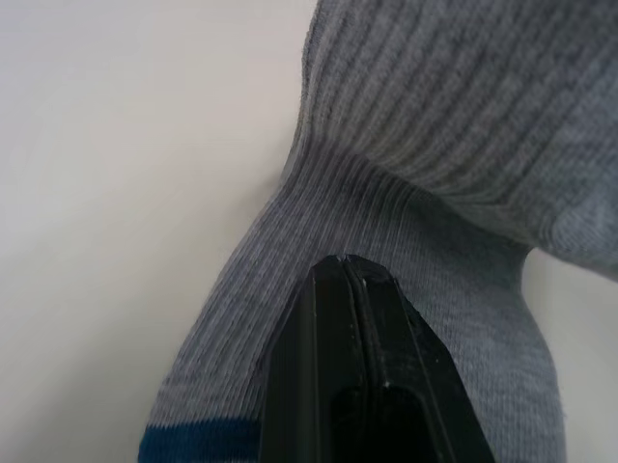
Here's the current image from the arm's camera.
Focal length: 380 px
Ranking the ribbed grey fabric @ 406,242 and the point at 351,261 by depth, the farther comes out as the ribbed grey fabric @ 406,242.
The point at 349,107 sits 2.9 inches from the camera.
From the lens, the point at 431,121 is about 2.5 inches away.
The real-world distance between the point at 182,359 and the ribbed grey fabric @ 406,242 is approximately 2.5 inches.
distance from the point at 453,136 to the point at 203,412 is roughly 2.7 inches
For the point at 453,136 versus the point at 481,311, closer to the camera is the point at 453,136.
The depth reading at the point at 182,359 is 3.2 inches.
